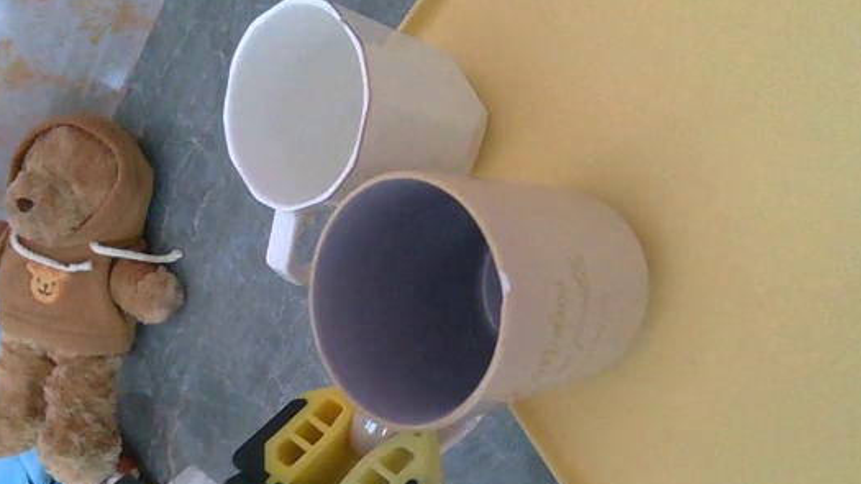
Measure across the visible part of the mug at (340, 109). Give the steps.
Actual size ~ 10.2 cm
Endpoints: (241, 177), (431, 47)
Size in pixels = sqrt((431 - 241)**2 + (177 - 47)**2) = 230 px
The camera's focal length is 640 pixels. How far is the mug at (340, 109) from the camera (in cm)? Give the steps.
Distance from the camera = focal length * actual size / size in pixels = 640 * 10.2 / 230 = 28.4 cm
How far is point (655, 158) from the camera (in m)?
0.274
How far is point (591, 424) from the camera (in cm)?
30.9
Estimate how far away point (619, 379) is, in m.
0.297
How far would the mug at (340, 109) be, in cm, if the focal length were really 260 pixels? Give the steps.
Distance from the camera = focal length * actual size / size in pixels = 260 * 10.2 / 230 = 11.5 cm
